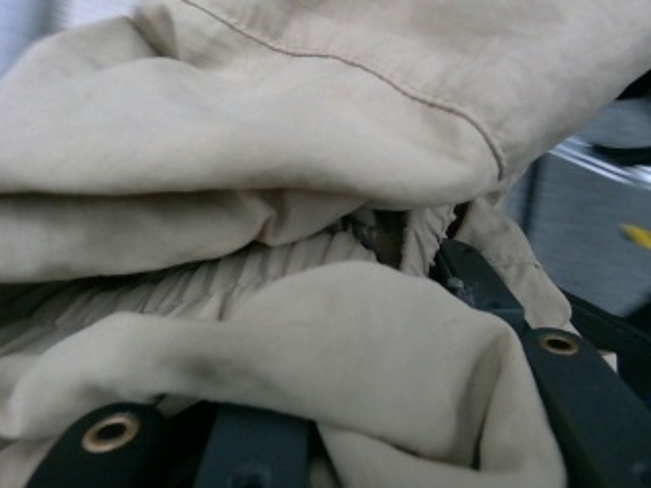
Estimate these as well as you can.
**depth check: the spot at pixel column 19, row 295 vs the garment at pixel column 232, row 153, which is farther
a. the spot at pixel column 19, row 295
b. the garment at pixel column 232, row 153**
a. the spot at pixel column 19, row 295

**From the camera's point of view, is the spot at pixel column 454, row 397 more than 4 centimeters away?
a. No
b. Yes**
b. Yes

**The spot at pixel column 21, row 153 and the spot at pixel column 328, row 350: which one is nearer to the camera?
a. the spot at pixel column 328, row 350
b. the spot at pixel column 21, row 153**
a. the spot at pixel column 328, row 350

